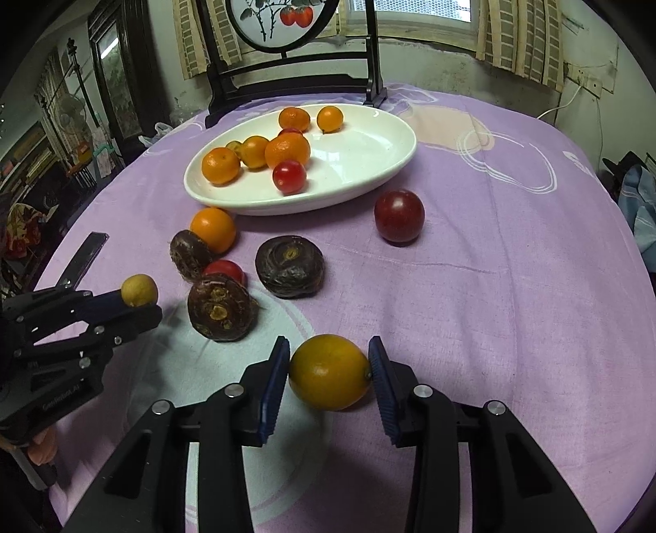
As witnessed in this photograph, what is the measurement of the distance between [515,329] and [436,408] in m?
0.110

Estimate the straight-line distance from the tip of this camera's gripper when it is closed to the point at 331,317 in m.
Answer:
0.029

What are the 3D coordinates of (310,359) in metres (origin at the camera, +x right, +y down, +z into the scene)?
(-0.008, 0.033, 0.102)

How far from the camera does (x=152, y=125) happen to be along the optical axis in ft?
3.356

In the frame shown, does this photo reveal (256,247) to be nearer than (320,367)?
No

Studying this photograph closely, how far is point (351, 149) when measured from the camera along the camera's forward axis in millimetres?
262

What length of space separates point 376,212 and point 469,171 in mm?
148

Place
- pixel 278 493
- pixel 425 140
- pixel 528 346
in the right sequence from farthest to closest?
1. pixel 425 140
2. pixel 528 346
3. pixel 278 493

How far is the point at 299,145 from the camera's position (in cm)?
21.6

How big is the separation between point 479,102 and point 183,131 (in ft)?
2.071

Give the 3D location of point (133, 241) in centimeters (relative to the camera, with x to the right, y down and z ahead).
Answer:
(-22.8, -4.5, 22.5)

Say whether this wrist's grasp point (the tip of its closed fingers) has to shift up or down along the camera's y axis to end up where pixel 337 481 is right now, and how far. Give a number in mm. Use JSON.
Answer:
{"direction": "down", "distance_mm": 67}

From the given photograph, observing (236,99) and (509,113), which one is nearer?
(509,113)

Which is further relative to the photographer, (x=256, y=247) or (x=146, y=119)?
(x=146, y=119)

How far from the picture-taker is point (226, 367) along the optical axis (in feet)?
0.463

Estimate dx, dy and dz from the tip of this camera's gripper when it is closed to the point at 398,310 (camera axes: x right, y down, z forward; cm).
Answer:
(4.2, -1.8, 2.3)

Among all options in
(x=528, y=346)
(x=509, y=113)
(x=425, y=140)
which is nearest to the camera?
(x=528, y=346)

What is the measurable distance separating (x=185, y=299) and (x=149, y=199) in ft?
0.699

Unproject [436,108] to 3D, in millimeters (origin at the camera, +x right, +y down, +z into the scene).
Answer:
(177, -285, 322)

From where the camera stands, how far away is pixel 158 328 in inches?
6.31

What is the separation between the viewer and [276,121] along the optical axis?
0.312 meters

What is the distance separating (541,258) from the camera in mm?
155

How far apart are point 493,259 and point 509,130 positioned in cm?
30.5

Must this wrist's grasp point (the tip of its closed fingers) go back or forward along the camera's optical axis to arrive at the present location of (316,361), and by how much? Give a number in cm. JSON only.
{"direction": "back", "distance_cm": 2.8}

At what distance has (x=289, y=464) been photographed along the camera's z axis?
106 millimetres

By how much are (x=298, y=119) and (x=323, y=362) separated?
1.028 ft

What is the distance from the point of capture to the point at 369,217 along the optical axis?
20.2 centimetres
